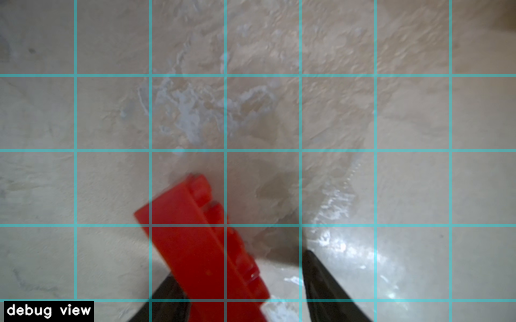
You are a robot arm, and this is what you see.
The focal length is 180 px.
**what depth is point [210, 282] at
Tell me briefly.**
Close to 7 cm.

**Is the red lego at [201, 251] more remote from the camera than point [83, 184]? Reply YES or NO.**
NO.

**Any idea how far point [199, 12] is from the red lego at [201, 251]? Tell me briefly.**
About 9 cm.

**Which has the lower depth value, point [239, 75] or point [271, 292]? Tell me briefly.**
Closer: point [239, 75]

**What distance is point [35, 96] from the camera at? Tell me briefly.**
Roughly 10 cm.

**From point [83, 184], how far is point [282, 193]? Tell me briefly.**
I'd say 11 cm.

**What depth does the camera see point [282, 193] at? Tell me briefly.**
About 9 cm from the camera.

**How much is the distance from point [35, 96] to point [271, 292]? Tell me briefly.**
Around 16 cm, point to point.

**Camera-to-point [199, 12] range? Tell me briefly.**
Around 8 cm.

